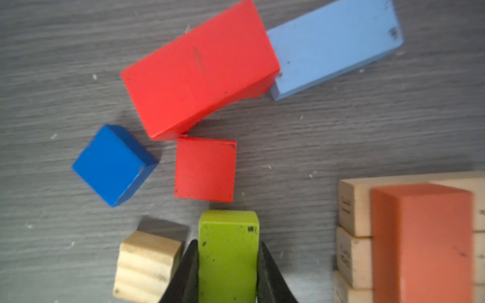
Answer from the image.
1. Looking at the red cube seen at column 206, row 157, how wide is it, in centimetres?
3.0 centimetres.
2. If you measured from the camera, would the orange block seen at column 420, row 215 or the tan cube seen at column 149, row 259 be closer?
The orange block.
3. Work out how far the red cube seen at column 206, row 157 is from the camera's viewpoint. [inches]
3.3 inches.
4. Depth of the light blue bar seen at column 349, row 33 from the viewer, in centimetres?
7.8 centimetres.
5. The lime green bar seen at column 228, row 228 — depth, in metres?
0.078 metres.
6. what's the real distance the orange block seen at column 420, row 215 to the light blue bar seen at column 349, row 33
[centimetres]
7.8 centimetres.
